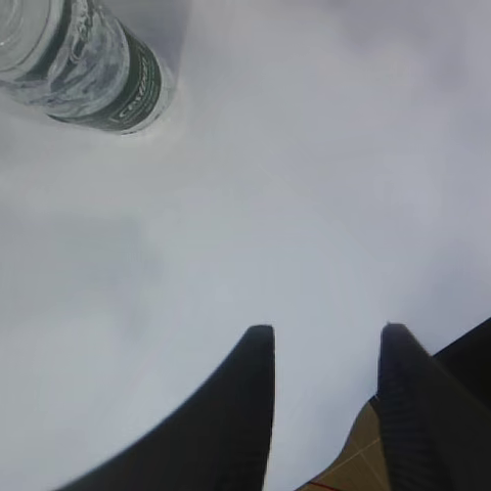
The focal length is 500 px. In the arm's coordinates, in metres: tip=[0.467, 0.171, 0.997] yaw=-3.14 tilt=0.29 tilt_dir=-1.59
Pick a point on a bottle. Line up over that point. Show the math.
Bottle: pixel (63, 56)
Spot straight below the gripper: (320, 248)
Offset right in the image ≈ -0.108 m
Offset up in the image ≈ 0.095 m
Image right, in the arm's axes = (cos(yaw), sin(yaw)) = (cos(-3.14), sin(-3.14)) = (-1.000, -0.002)
Image up, in the arm's axes = (-sin(yaw), cos(yaw)) = (0.002, -1.000)
Move = offset right * image right + offset up * image up = -0.108 * (-1.000, -0.002) + 0.095 * (0.002, -1.000) = (0.108, -0.095) m
Target = tip + move = (0.467, 0.171) + (0.108, -0.095) = (0.575, 0.076) m
Distance to move = sqrt(0.108^2 + (-0.095)^2) = 0.144 m
Already lined up (within 0.02 m)? 0.144 >= 0.02, so no
